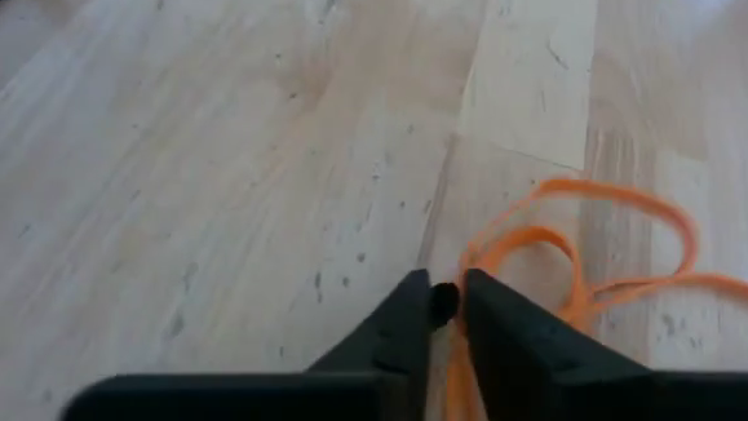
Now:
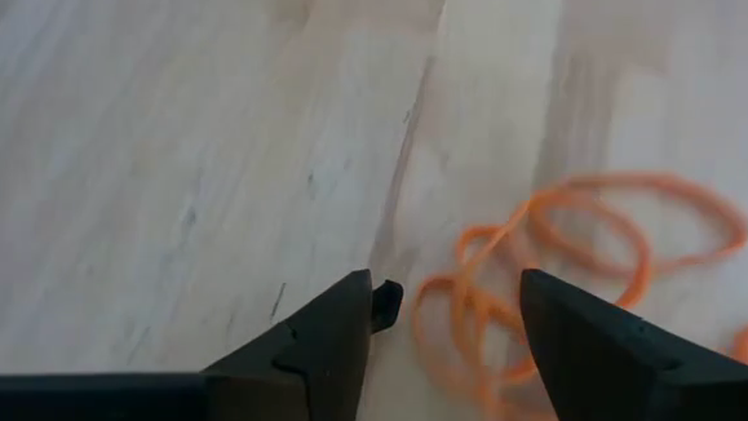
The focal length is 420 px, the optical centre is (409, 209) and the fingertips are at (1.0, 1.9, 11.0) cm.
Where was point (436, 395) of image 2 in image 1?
out of view
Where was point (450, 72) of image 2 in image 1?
[475, 151]
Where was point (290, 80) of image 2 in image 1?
[301, 160]
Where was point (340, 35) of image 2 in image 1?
[357, 112]
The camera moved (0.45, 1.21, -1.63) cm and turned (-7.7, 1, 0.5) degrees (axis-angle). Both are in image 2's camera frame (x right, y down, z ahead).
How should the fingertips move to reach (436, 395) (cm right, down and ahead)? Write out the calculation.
In image 1: out of view, so can't triangulate
Depth ≈ 11.8 cm
Right of the camera = (x - centre x) × depth / focal length = (436 - 409) × 11.8 / 420 = 0.8 cm
Down from the camera = (y - centre y) × depth / focal length = (395 - 209) × 11.8 / 420 = 5.2 cm
From the fingertips = (right, down, depth) - fingertips = (0.8, 5.2, 11.8) - (1.0, 1.9, 11.0) = (-0.2, 3.3, 0.8) cm
Between the fingers? no
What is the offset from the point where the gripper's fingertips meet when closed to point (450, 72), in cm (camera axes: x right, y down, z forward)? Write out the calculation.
In image 1: (475, 151)
Lens distortion: small
With the camera's turn undone = (475, 151) rotated by (7.7, -1, -0.5) degrees = (468, 92)
Parallax in y = 92 - 72 = 20 px
Pixels from centre = 92 - 209 = -117 px
Depth = (focal length × move down - pixels from centre × move ahead) / parallax = (420 × 1.21 - (-117) × (-1.63)) / 20 = (508.2 - 190.71) / 20 = 317.49 / 20 = 15.9 cm
Right of the camera = (x - centre x) × depth / focal length = (450 - 409) × 15.9 / 420 = 1.6 cm
Down from the camera = (y - centre y) × depth / focal length = (72 - 209) × 15.9 / 420 = -5.2 cm
From the fingertips = (right, down, depth) - fingertips = (1.6, -5.2, 15.9) - (1.0, 1.9, 11.0) = (0.6, -7.1, 4.9) cm
Between the fingers? no
